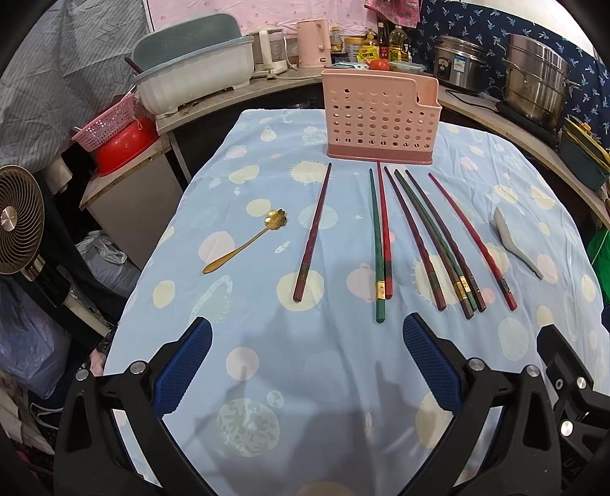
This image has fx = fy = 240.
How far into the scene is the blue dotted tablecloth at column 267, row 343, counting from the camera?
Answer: 18.7 cm
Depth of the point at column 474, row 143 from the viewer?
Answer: 38.7 cm
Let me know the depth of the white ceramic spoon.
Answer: 21.8 cm
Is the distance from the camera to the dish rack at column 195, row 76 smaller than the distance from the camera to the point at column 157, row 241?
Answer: yes
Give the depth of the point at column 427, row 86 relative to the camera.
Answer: 28.2 cm
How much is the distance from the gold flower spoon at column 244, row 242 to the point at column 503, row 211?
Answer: 37.2 cm
